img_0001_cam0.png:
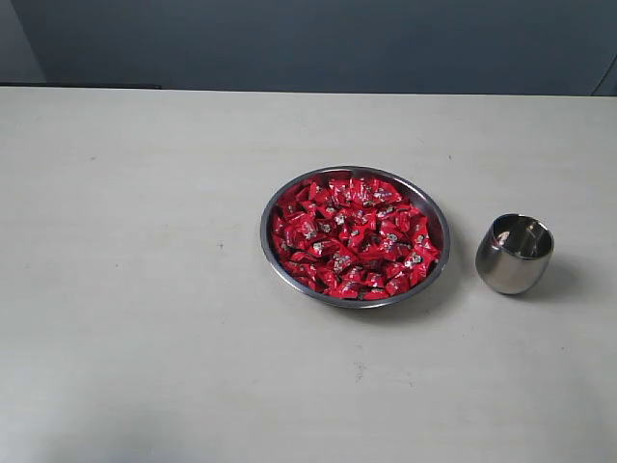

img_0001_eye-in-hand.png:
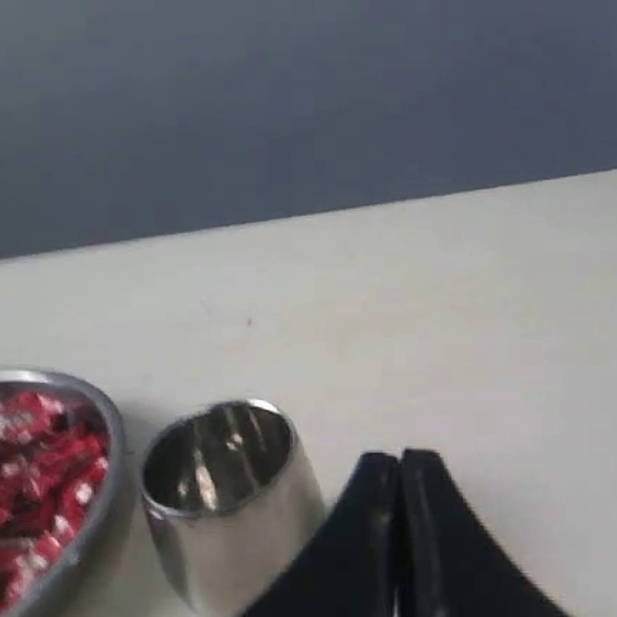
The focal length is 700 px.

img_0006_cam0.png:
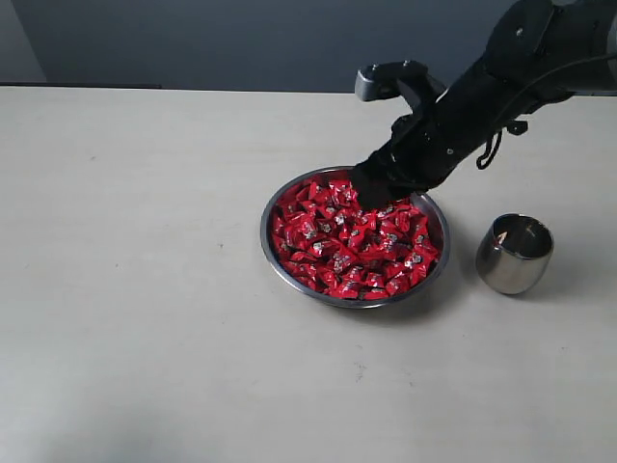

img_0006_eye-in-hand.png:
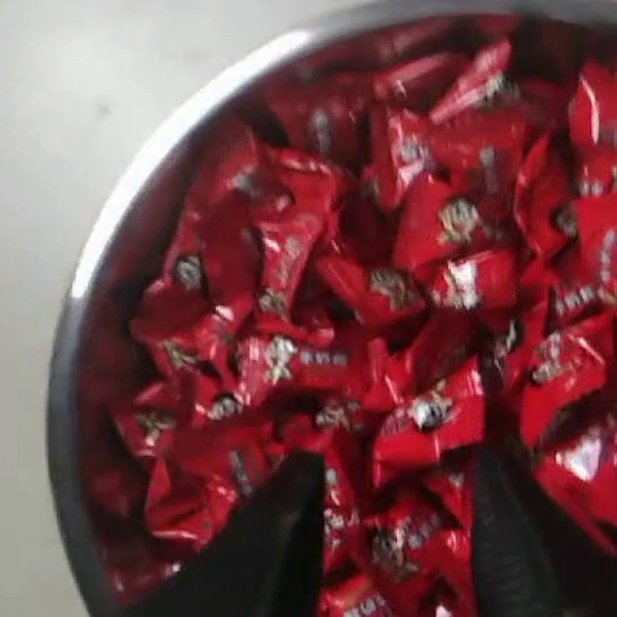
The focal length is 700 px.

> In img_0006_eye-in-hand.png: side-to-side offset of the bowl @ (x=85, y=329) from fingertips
It's 9.3 cm left.
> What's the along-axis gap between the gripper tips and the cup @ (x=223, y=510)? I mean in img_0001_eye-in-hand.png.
Approx. 12.7 cm.
